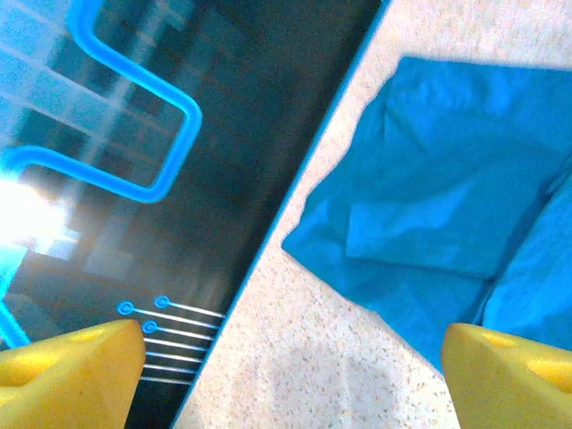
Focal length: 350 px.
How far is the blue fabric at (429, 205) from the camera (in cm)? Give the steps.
True size ~ 23.8 cm
Edge pixels: (364, 305), (520, 68)
Size in the image = sqrt((520 - 364)**2 + (305 - 68)**2) = 284 px
Distance from the camera = focal length * true size / size in the image = 350 * 23.8 / 284 = 29.3 cm
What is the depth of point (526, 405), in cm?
6.1
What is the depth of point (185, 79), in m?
0.383
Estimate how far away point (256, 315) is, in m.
0.433
